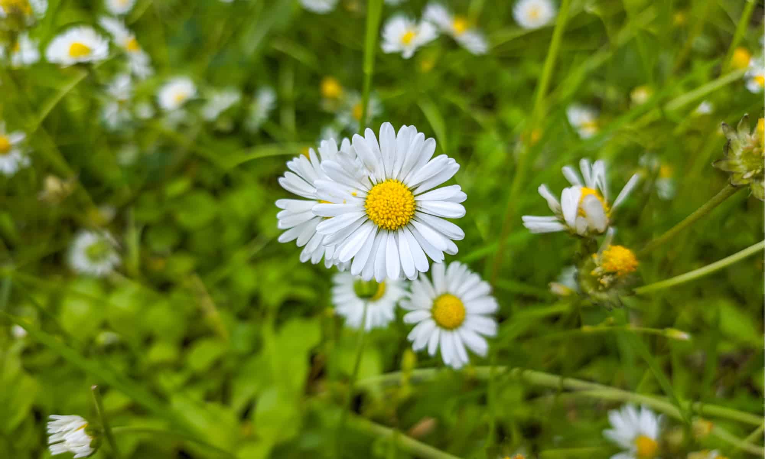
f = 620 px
i need the depth for the daisy at (391, 205)
A. 5.7 centimeters B. 9.5 centimeters
B
Taking depth into account, what's the distance between the spot at (428, 341) and the daisy at (391, 205)?
A. 3.3 centimeters B. 9.8 centimeters C. 16.7 centimeters D. 5.7 centimeters
A
Checking: how far is the yellow pollen disc at (390, 204) from the spot at (379, 152)?
0.9 centimeters.
